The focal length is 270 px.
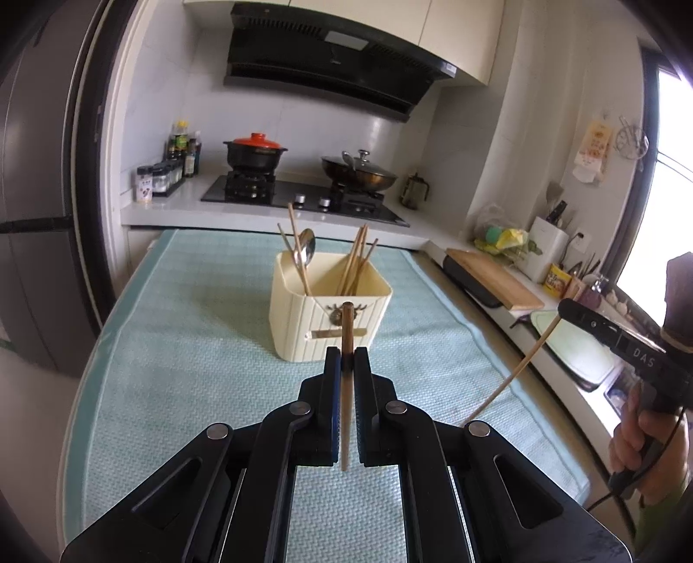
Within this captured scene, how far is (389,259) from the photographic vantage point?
812mm

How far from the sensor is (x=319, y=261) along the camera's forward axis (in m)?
0.450

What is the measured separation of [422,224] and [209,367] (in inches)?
39.78

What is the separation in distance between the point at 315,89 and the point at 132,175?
0.812m

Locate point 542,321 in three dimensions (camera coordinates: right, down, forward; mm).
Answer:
(527, 92, 562)

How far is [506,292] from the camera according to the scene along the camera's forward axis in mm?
641

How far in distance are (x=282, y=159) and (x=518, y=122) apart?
111.4 centimetres

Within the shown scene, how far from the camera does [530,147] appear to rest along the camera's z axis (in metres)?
0.837

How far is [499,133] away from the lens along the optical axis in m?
0.831

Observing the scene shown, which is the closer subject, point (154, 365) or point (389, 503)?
point (389, 503)

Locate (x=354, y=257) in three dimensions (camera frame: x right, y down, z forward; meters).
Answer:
(0.018, -0.052, 0.465)

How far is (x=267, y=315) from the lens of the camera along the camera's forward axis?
0.473 meters

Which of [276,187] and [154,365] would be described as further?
[276,187]

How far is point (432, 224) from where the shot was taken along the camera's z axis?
3.719ft

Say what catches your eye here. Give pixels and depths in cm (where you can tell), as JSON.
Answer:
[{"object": "sink", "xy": [619, 389]}, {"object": "light blue cloth", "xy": [195, 338], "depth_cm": 36.9}, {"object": "metal spoon", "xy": [306, 249], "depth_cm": 41.1}, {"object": "red-lidded clay pot", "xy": [256, 152], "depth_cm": 81.0}, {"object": "dark-tipped wooden chopstick", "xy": [345, 390]}, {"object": "cream utensil holder", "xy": [331, 312], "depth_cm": 35.7}]

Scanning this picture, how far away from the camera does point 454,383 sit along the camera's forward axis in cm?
43.1

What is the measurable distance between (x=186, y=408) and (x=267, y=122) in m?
1.196

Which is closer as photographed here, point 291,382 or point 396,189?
point 291,382
